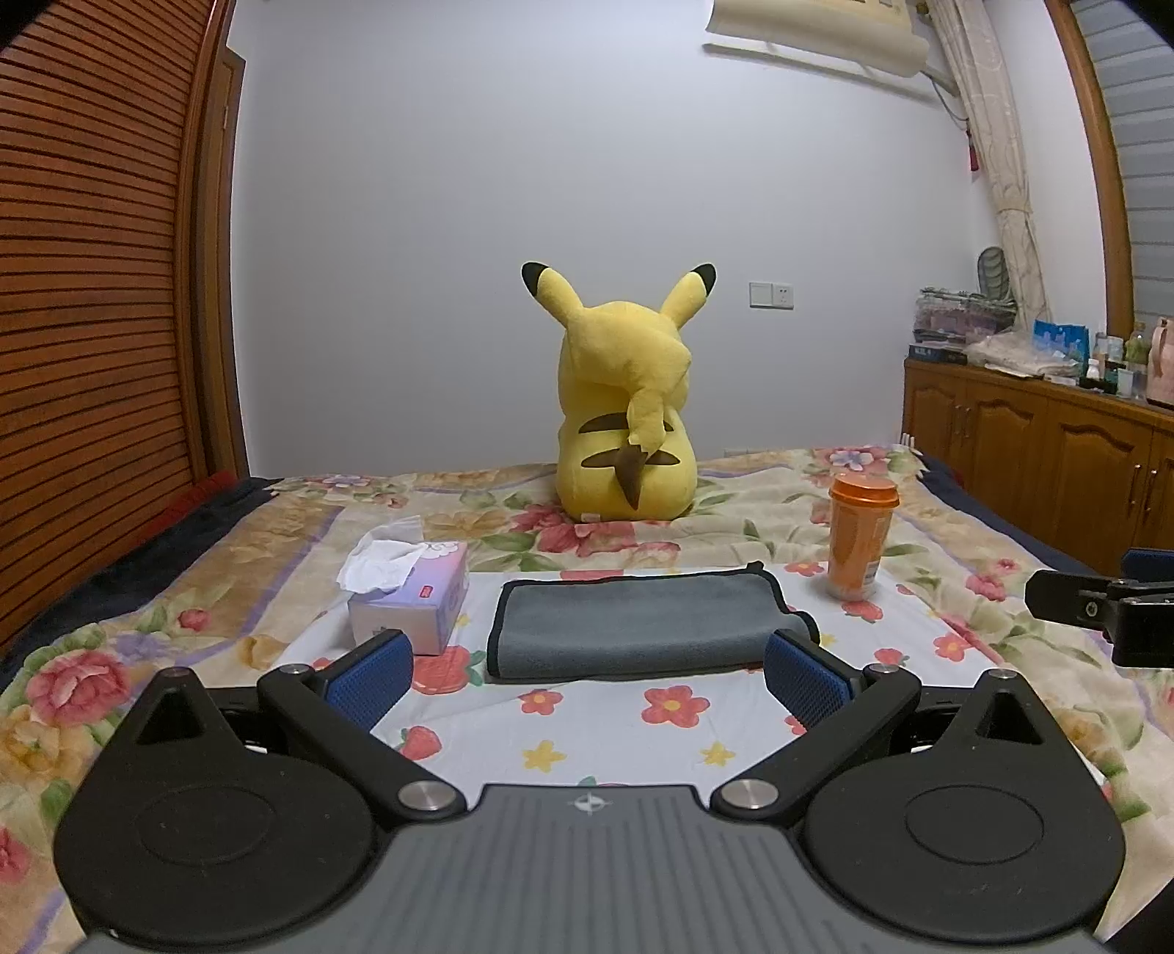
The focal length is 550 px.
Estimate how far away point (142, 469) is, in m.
0.656
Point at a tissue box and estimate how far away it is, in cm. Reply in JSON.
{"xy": [412, 599], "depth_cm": 47.4}
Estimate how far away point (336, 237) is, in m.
1.585
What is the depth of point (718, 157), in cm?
159.4
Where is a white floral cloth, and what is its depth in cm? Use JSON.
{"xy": [660, 734], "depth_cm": 38.3}
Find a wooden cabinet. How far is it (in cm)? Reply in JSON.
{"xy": [1041, 456], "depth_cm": 115.9}
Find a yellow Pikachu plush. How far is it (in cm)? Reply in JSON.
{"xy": [624, 439], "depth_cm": 83.7}
